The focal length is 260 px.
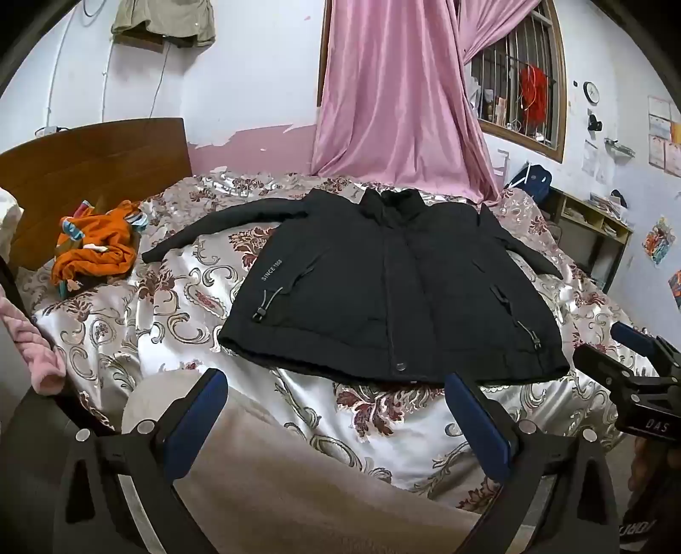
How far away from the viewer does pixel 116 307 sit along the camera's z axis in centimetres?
38.5

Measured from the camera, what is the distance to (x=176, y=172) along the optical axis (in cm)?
123.7

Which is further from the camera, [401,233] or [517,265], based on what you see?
[401,233]

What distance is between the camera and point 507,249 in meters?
0.56

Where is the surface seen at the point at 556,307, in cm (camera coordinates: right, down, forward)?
(47.7, 2.4, 41.7)

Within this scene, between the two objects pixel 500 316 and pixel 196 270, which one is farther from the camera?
pixel 196 270

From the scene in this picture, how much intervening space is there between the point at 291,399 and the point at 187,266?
319 mm

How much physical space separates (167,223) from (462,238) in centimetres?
91.1

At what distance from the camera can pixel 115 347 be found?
0.30m

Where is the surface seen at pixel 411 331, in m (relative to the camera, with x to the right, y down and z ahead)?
(0.100, 0.048, 0.337)

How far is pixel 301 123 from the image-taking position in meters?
1.29

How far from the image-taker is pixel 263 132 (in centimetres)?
133.3

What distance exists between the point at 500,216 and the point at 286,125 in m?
1.31

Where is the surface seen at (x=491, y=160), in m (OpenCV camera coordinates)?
(1.019, -0.886, 1.325)

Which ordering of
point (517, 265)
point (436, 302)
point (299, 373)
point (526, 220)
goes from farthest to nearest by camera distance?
point (526, 220)
point (517, 265)
point (436, 302)
point (299, 373)

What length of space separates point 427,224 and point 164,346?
0.69 metres

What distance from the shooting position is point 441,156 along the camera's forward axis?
1.24 metres

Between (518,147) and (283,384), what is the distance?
194.0cm

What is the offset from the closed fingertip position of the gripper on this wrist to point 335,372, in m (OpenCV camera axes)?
(0.000, 0.055, 0.171)

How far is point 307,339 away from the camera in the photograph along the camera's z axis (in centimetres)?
31.3

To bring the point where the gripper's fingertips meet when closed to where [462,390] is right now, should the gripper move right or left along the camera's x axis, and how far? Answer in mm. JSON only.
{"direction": "right", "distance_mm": 51}

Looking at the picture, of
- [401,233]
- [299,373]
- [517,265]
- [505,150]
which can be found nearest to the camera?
[299,373]

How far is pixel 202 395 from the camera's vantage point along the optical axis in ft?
0.29

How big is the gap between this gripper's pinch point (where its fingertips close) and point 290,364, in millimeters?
197

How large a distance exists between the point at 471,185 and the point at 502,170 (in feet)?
1.15

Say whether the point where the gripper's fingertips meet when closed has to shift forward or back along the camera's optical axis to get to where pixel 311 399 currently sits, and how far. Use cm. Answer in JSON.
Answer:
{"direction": "forward", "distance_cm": 16.3}

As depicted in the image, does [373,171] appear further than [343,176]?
Yes
